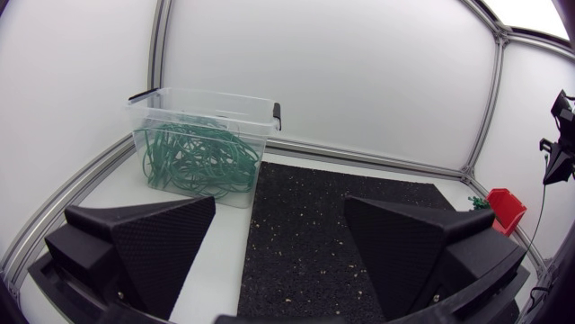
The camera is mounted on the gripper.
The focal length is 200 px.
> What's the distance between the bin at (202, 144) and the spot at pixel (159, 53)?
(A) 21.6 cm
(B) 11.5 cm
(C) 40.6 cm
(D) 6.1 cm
C
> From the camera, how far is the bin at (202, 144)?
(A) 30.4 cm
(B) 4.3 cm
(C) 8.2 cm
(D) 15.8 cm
A
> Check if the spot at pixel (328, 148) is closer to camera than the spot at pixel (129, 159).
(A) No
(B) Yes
A
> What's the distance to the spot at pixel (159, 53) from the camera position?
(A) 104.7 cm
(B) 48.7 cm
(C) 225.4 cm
B
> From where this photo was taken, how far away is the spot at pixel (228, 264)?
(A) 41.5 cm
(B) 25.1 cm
B
